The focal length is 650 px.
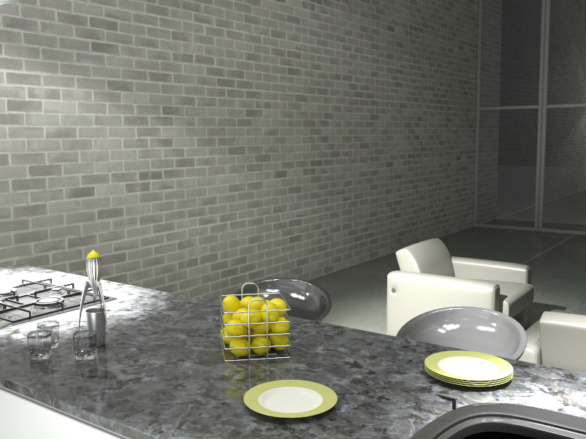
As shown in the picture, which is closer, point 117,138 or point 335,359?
point 335,359

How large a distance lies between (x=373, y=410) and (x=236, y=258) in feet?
15.4

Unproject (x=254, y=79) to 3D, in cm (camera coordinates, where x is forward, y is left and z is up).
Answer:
(616, 37, 133)

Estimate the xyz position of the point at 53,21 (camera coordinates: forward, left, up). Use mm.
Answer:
(4347, 1633, 1351)

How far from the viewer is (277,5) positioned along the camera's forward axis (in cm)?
637

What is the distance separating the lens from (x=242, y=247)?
6.19 meters

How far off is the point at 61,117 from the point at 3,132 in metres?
0.45

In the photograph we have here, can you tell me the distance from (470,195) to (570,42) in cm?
283

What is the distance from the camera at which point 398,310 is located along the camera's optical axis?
502 cm

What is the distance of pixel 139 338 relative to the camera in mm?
1994

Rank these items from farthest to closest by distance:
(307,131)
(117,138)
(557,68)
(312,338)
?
(557,68) > (307,131) > (117,138) > (312,338)

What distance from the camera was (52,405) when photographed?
1.55 metres

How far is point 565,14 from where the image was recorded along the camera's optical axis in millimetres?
10057

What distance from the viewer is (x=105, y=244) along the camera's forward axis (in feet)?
15.9

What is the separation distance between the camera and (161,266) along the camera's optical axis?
17.5ft

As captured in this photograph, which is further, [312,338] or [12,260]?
[12,260]

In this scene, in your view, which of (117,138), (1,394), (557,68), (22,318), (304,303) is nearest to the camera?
(1,394)

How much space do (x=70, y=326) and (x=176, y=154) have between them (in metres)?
3.40

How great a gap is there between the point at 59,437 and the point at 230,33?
4821 millimetres

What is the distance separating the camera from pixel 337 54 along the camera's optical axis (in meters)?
7.34

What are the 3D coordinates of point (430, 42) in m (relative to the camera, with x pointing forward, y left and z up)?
(9.38, -1.99, 2.55)

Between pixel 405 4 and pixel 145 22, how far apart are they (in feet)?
15.4

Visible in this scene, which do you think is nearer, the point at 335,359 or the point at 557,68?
the point at 335,359
